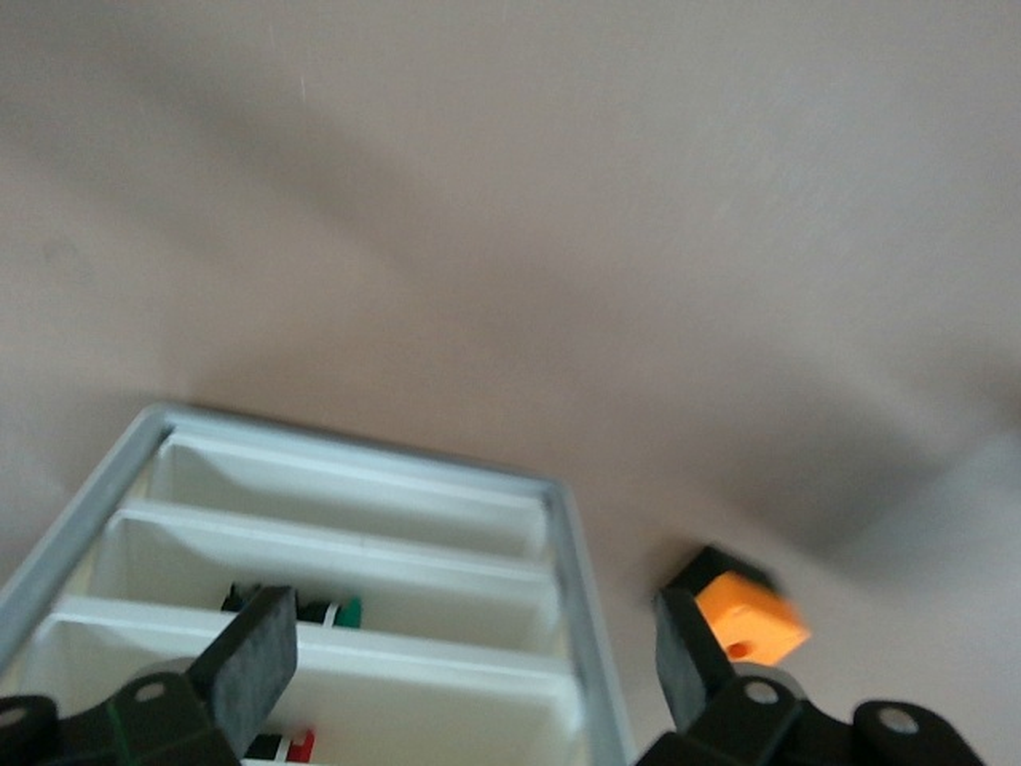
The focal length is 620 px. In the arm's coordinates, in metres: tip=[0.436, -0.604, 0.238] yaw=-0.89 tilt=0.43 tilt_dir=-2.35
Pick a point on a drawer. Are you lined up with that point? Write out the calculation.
Drawer: pixel (318, 551)
Going straight down, the gripper lands at: (477, 295)
Gap right in the image ≈ -0.096 m
Gap up in the image ≈ -0.117 m
Image right, in the arm's axes = (cos(yaw), sin(yaw)) = (cos(-0.89), sin(-0.89)) = (0.629, -0.777)
Image up, in the arm's axes = (-sin(yaw), cos(yaw)) = (0.777, 0.629)
Move = gap right × image right + gap up × image up = -0.096 × (0.629, -0.777) + (-0.117) × (0.777, 0.629) = (-0.151, 0.001) m
Target = tip + move = (0.436, -0.604) + (-0.151, 0.001) = (0.285, -0.603) m
Distance to move = √((-0.151)² + 0.001²) = 0.151 m
Lined up (within 0.02 m)? 0.151 ≥ 0.02, so no
